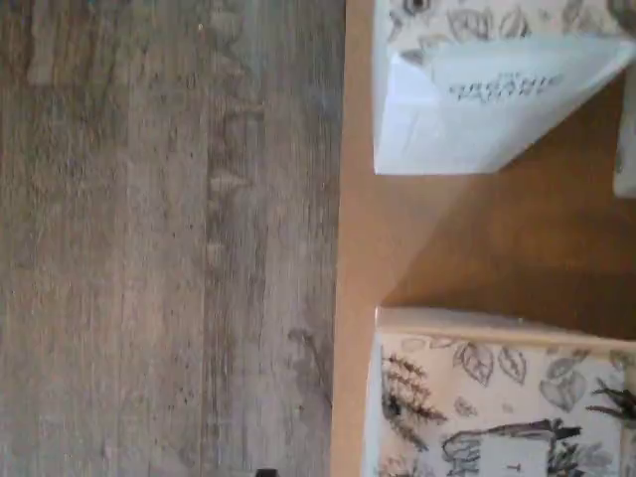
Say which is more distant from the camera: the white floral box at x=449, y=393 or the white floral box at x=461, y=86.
The white floral box at x=461, y=86 is deeper.
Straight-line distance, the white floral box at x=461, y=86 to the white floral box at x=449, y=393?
Best guess: 81 mm.
